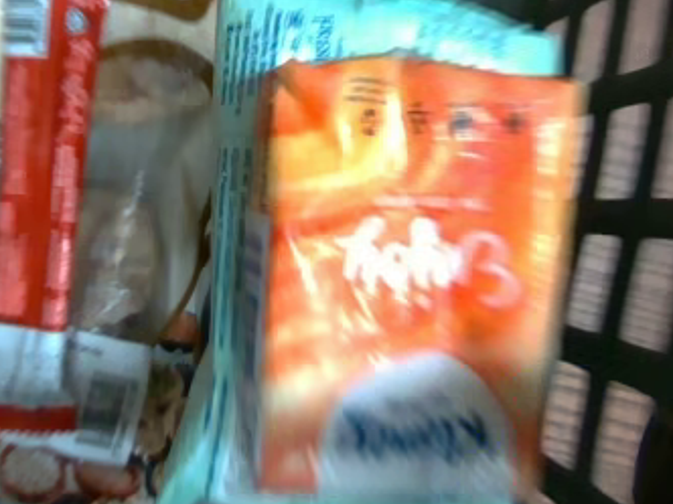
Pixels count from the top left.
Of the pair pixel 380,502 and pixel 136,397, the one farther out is pixel 136,397.
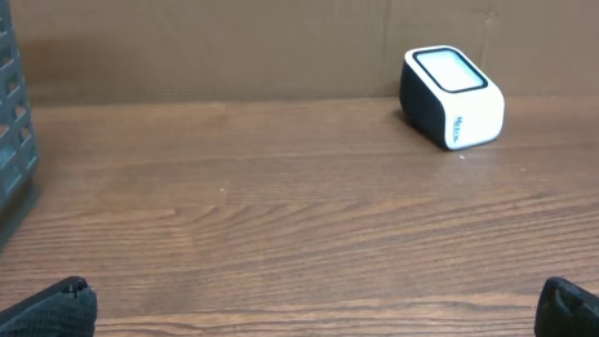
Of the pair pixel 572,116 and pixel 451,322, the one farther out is pixel 572,116.
